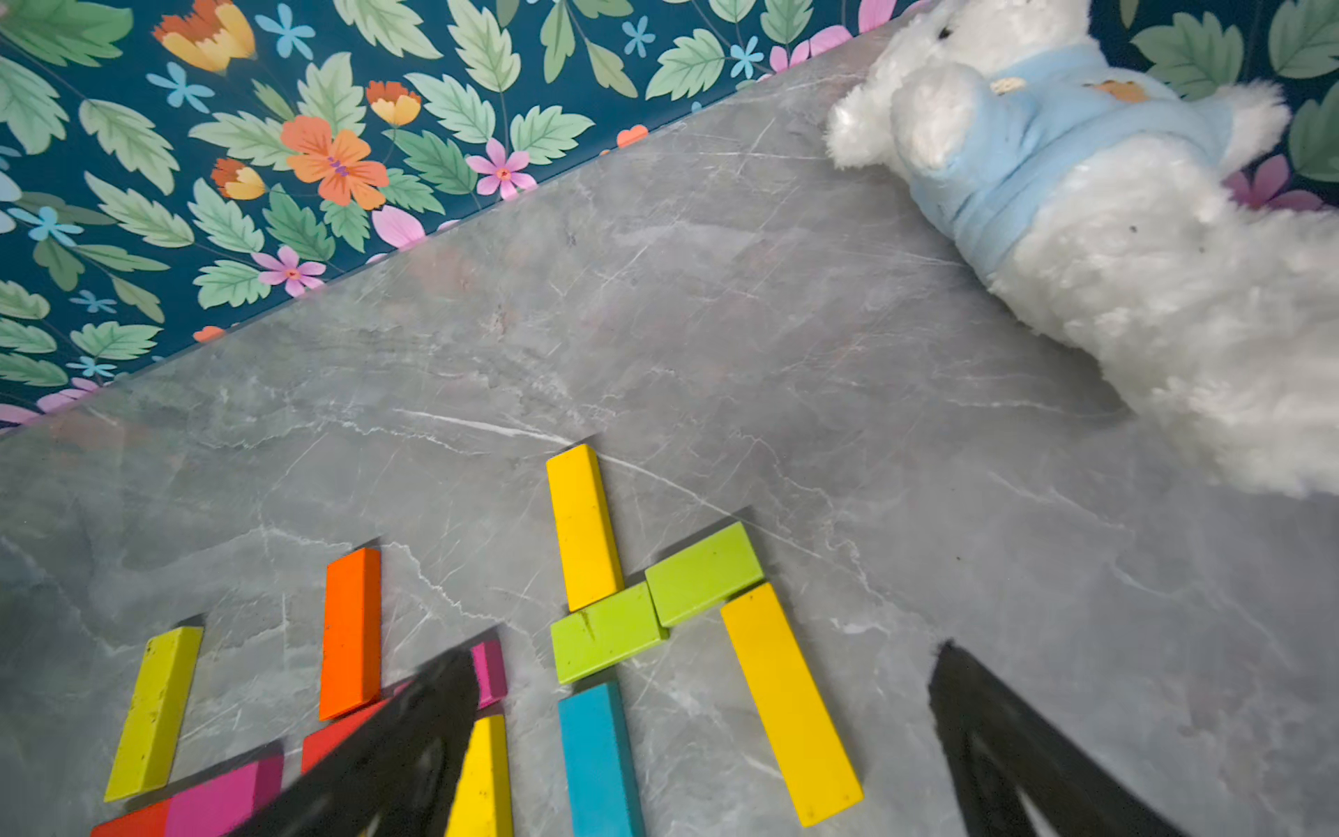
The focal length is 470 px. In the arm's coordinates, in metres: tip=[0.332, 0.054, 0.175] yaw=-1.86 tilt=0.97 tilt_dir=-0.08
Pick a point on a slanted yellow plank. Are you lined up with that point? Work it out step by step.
Slanted yellow plank: at (789, 701)
Going straight down, the gripper lands at: (777, 675)
Offset right in the image ≈ 0.005 m
Offset up in the image ≈ -0.009 m
Image right, in the arm's axes = (cos(yaw), sin(yaw)) = (cos(-1.86), sin(-1.86)) = (-0.285, -0.958)
Image up, in the arm's axes = (-sin(yaw), cos(yaw)) = (0.958, -0.285)
Move = offset right · image right + offset up · image up = 0.005 · (-0.285, -0.958) + (-0.009) · (0.958, -0.285) = (-0.010, -0.002) m
Goal = tip + move = (0.332, 0.054) + (-0.010, -0.002) = (0.322, 0.052) m
Distance to move = √((-0.010)² + (-0.002)²) = 0.010 m
Lined up (within 0.02 m)? 0.010 < 0.02, so yes
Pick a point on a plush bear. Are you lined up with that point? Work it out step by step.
Plush bear: at (1087, 216)
Going straight down, the gripper lands at: (777, 675)
Offset right in the image ≈ 0.150 m
Offset up in the image ≈ 0.159 m
Image right, in the arm's axes = (cos(yaw), sin(yaw)) = (cos(-1.86), sin(-1.86)) = (-0.285, -0.958)
Image up, in the arm's axes = (-sin(yaw), cos(yaw)) = (0.958, -0.285)
Move = offset right · image right + offset up · image up = 0.150 · (-0.285, -0.958) + 0.159 · (0.958, -0.285) = (0.110, -0.189) m
Goal = tip + move = (0.332, 0.054) + (0.110, -0.189) = (0.442, -0.135) m
Distance to move = √(0.110² + (-0.189)²) = 0.219 m
Lined up (within 0.02 m)? 0.219 ≥ 0.02, so no
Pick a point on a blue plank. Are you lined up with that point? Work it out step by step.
Blue plank: at (599, 761)
Going straight down, the gripper lands at: (777, 675)
Offset right in the image ≈ -0.089 m
Offset up in the image ≈ -0.036 m
Image right, in the arm's axes = (cos(yaw), sin(yaw)) = (cos(-1.86), sin(-1.86)) = (-0.285, -0.958)
Image up, in the arm's axes = (-sin(yaw), cos(yaw)) = (0.958, -0.285)
Move = offset right · image right + offset up · image up = -0.089 · (-0.285, -0.958) + (-0.036) · (0.958, -0.285) = (-0.009, 0.096) m
Goal = tip + move = (0.332, 0.054) + (-0.009, 0.096) = (0.323, 0.150) m
Distance to move = √((-0.009)² + 0.096²) = 0.096 m
Lined up (within 0.02 m)? 0.096 ≥ 0.02, so no
